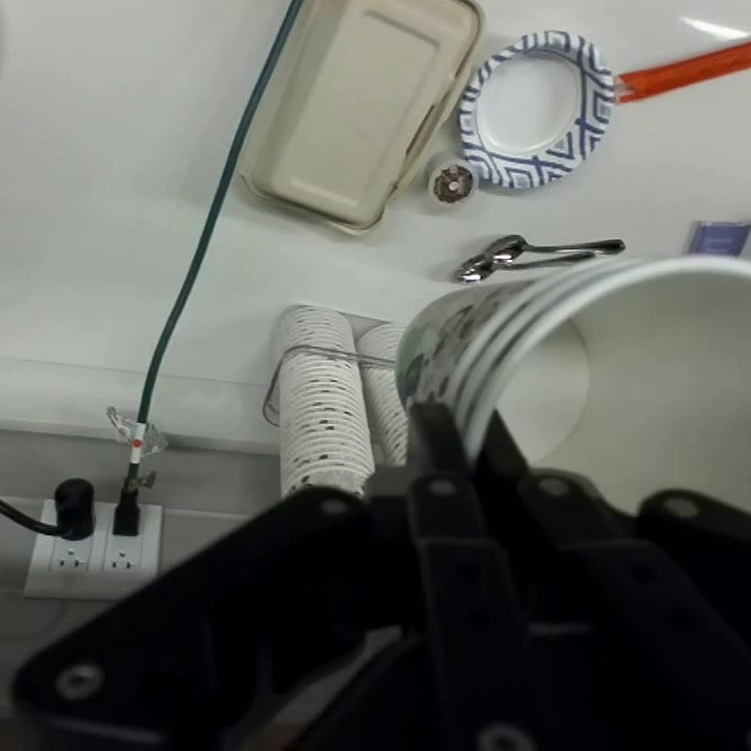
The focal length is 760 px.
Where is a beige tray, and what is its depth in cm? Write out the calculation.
Pixel: (377, 55)
Endpoints: (280, 61), (435, 129)
Apparent size = sqrt((435 - 280)^2 + (129 - 61)^2) = 169 px
True size ≈ 15.3 cm
Depth = focal length * true size / apparent size = 760 * 15.3 / 169 = 68.8 cm
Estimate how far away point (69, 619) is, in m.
0.680
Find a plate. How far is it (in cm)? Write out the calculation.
Pixel: (539, 95)
Endpoints: (465, 155), (606, 67)
Apparent size = sqrt((606 - 465)^2 + (155 - 67)^2) = 166 px
True size ≈ 15.4 cm
Depth = focal length * true size / apparent size = 760 * 15.4 / 166 = 70.5 cm
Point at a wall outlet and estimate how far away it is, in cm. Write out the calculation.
Pixel: (99, 566)
Endpoints: (33, 548), (158, 553)
Apparent size = sqrt((158 - 33)^2 + (553 - 548)^2) = 125 px
True size ≈ 11.6 cm
Depth = focal length * true size / apparent size = 760 * 11.6 / 125 = 70.5 cm
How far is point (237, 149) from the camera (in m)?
0.688
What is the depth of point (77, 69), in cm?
70.9
